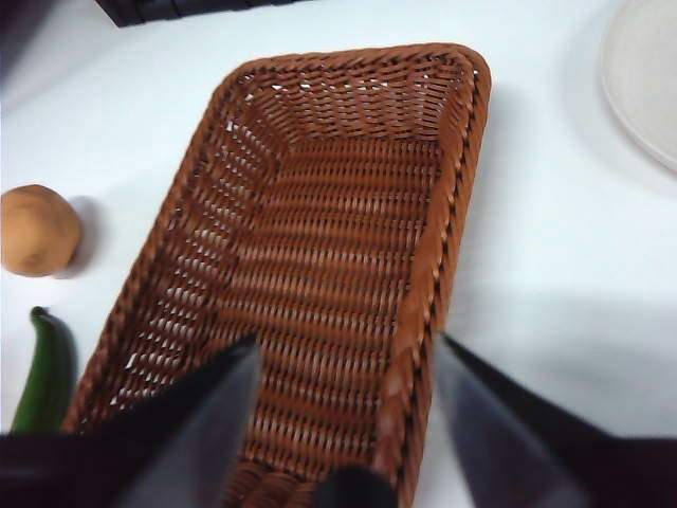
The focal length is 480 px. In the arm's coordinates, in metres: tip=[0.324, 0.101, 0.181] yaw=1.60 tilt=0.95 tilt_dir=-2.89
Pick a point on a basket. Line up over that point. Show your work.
Basket: at (434, 243)
Spot straight below the gripper: (399, 408)
Error right in the picture ≈ 0.021 m
Error up in the picture ≈ 0.074 m
Picture right, in the arm's axes = (cos(yaw), sin(yaw)) = (cos(1.60), sin(1.60)) = (-0.029, 1.000)
Picture up, in the arm's axes = (-sin(yaw), cos(yaw)) = (-1.000, -0.029)
Move = error right * picture right + error up * picture up = 0.021 * (-0.029, 1.000) + 0.074 * (-1.000, -0.029) = (-0.075, 0.019) m
New position = tip + move = (0.324, 0.101) + (-0.075, 0.019) = (0.249, 0.120) m
Length of the move = sqrt((-0.075)^2 + 0.019^2) = 0.077 m
Lined up before moving (within 0.02 m)? 0.077 >= 0.02, so no
